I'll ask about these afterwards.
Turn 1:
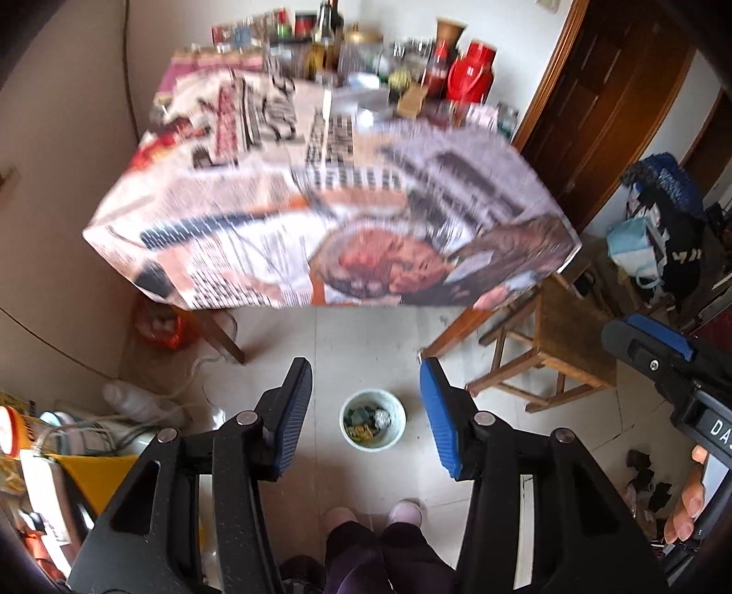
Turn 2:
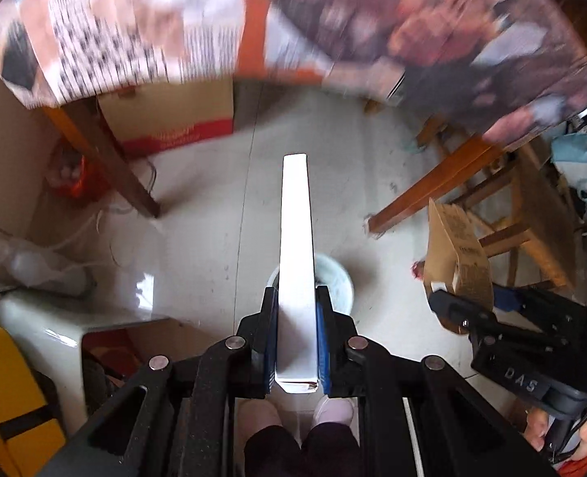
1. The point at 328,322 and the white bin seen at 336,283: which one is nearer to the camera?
The point at 328,322
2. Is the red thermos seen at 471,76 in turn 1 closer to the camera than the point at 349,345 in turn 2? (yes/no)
No
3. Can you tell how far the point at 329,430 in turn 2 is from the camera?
17.6 in
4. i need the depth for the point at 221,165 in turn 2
26.7 in
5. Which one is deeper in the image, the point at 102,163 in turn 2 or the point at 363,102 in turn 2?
The point at 363,102 in turn 2
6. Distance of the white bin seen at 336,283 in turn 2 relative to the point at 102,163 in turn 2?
21.2 in
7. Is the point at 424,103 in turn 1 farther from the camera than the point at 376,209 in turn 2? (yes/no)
No
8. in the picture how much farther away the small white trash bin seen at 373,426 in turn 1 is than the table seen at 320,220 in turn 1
19.5 in
